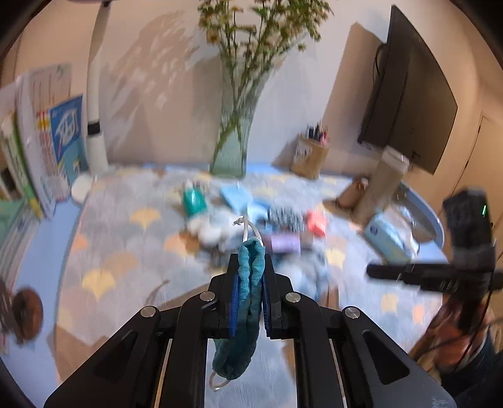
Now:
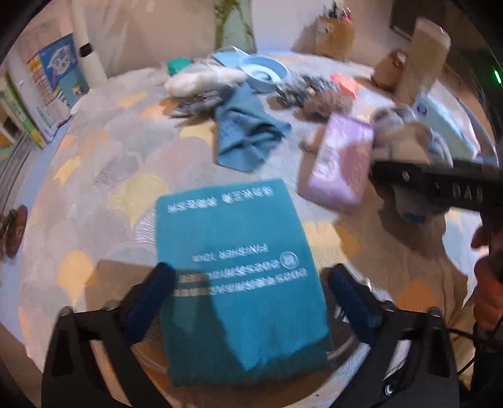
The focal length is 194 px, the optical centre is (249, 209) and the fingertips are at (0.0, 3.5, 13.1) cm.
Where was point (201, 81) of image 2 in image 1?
[224, 237]
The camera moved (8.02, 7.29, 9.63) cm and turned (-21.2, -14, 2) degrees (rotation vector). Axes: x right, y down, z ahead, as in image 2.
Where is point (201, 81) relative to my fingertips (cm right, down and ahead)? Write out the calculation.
Match in image 1: (224, 237)
Lens distortion: too large to triangulate
Depth: about 16.3 cm
Right of the camera: about -5.0 cm
Down from the camera: about -13.2 cm
From the fingertips = (right, down, depth) - fingertips = (-5.0, -13.2, 16.3) - (0.0, 3.5, 13.1) = (-5.0, -16.7, 3.2) cm
Between the fingers? no
